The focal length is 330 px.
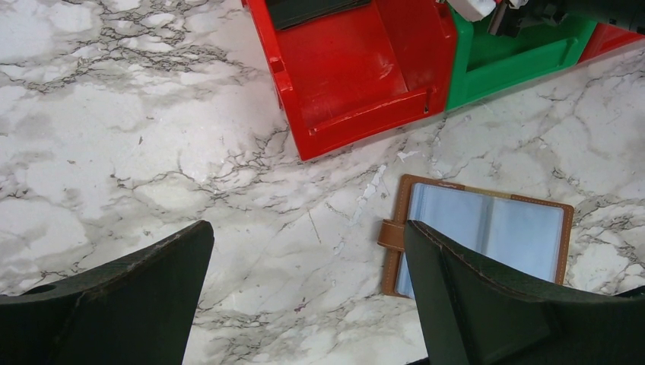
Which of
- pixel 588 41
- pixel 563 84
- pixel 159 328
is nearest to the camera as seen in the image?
pixel 159 328

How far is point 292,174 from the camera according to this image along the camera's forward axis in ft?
0.904

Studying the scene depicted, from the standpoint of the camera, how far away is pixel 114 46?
0.264 metres

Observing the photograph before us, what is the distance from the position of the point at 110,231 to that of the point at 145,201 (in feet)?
0.117

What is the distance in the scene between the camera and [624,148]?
1.001 feet

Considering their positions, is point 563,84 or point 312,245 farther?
point 563,84

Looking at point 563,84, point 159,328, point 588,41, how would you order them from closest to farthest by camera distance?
1. point 159,328
2. point 588,41
3. point 563,84

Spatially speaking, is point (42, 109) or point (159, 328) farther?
point (42, 109)

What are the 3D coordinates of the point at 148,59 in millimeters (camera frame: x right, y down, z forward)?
(-144, -103, 266)

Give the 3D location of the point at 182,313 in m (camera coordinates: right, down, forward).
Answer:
(-0.051, 0.045, 0.115)

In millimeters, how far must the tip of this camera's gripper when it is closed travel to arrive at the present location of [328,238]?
131

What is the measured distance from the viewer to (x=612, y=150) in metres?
0.304

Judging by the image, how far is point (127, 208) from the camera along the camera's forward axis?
0.861 ft

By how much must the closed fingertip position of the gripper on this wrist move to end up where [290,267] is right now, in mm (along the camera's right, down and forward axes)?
(-22, 48, 125)

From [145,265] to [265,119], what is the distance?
7.82 inches

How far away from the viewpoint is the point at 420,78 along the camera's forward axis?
0.254 meters

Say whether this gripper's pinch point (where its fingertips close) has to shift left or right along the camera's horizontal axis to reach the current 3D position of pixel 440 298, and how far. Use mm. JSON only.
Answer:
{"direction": "right", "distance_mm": 44}

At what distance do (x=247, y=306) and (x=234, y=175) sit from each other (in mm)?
108

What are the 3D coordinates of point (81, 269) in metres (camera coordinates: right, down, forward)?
(-0.193, 0.066, 0.258)

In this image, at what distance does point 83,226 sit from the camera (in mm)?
259

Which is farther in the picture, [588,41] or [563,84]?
[563,84]

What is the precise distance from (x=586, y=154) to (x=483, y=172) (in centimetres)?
10.3

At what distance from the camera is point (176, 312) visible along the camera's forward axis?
0.363ft

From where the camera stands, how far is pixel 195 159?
10.56 inches

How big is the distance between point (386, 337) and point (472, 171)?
163 millimetres

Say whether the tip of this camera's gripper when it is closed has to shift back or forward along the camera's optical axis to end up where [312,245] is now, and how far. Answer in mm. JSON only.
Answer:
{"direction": "forward", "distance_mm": 127}

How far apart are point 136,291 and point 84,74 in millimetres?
255
